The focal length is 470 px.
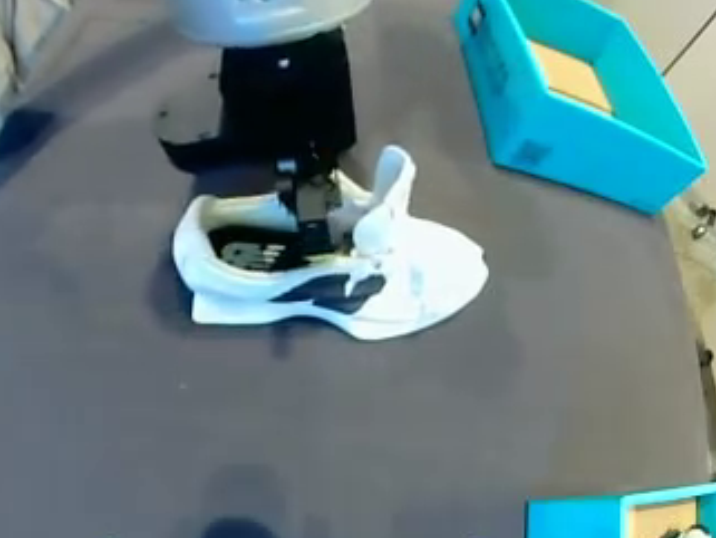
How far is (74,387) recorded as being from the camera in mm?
362

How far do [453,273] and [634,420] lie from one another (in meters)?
0.303

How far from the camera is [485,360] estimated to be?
1.521 feet

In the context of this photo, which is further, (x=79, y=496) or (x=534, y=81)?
(x=534, y=81)

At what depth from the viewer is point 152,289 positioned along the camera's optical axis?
1.382ft

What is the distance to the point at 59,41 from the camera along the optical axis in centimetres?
56.9

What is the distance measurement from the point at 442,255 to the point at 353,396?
0.153 metres

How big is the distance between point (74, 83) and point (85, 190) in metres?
0.207

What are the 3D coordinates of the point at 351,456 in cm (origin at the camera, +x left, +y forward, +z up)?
(0.4, 39.1, -16.4)

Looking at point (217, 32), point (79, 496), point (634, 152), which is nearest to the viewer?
point (217, 32)

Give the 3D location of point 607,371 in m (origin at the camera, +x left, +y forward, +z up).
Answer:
(-0.302, 0.498, -0.104)

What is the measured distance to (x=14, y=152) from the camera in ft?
1.520

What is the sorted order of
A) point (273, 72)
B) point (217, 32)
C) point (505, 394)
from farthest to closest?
1. point (505, 394)
2. point (273, 72)
3. point (217, 32)

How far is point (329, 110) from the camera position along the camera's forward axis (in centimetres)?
23.8

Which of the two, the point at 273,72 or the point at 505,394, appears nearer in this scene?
the point at 273,72

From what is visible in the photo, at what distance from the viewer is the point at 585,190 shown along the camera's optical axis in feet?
2.030

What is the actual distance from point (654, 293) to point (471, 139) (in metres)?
0.330

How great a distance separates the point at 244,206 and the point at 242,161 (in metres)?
0.130

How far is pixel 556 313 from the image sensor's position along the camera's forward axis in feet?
1.681

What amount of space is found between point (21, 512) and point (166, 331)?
0.223m

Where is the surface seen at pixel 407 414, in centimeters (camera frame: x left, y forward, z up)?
(-4.7, 42.0, -13.3)

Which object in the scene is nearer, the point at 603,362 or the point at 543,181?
the point at 603,362

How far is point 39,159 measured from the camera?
465 millimetres
